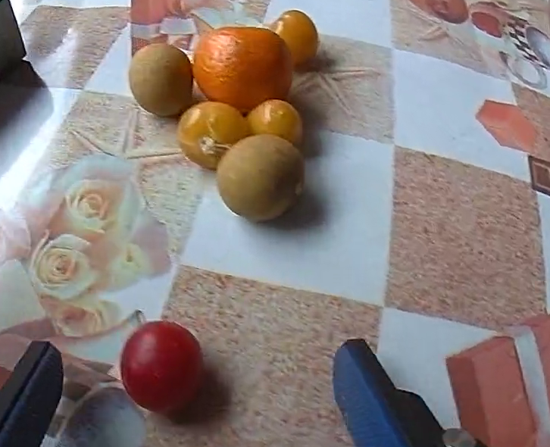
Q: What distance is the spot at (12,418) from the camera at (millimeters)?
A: 72 mm.
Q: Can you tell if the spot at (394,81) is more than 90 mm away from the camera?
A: Yep.
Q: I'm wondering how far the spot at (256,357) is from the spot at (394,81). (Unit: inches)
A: 5.3 in.
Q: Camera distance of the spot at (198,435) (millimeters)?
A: 114 mm.
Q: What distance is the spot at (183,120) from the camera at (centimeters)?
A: 15.0 cm.
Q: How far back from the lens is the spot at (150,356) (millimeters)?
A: 107 mm.
